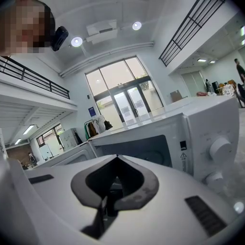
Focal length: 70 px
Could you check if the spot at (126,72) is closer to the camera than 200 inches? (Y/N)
Y.

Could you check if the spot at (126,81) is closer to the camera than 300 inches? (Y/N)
Y.

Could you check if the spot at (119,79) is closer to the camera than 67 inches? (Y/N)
N.

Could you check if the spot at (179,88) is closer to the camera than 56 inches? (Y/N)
N.

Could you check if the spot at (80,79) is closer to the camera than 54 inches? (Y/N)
N.

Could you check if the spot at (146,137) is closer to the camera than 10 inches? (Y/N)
Y.

